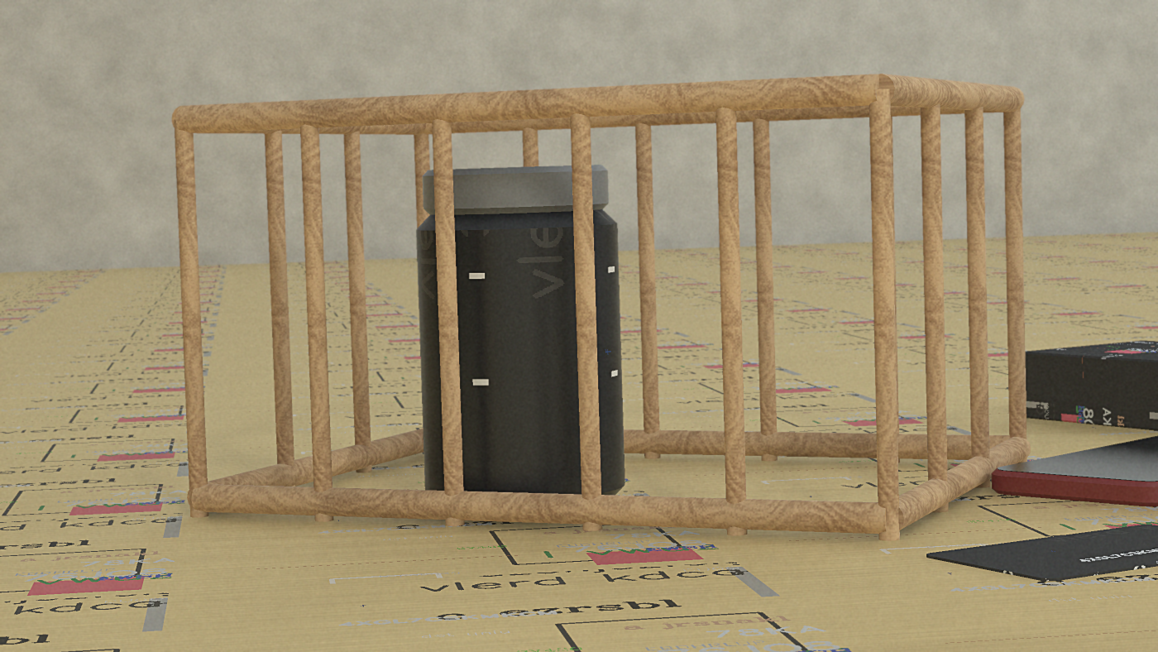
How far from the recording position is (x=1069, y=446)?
92.4 cm

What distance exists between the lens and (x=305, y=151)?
774mm

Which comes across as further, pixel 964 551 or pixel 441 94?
pixel 441 94

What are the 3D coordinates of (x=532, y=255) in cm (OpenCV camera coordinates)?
(-1.5, -2.3, 76.9)

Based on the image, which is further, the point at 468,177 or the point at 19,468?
the point at 19,468

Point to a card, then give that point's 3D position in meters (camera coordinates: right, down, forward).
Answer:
[1064,554], at (0.137, 0.064, 0.667)

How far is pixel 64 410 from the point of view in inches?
47.18

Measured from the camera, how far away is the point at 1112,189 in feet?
11.34

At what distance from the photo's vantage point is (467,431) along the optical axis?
77.7 centimetres

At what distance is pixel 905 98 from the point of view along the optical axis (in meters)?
0.71

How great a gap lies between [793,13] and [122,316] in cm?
155.9

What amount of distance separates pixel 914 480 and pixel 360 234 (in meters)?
0.23

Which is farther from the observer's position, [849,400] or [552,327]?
[849,400]

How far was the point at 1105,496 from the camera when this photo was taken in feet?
2.52

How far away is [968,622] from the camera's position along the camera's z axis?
577 millimetres

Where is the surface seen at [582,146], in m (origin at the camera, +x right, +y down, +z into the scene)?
(0.001, -0.056, 0.736)

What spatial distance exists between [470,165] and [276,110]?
255.2 centimetres

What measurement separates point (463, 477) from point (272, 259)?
124 millimetres
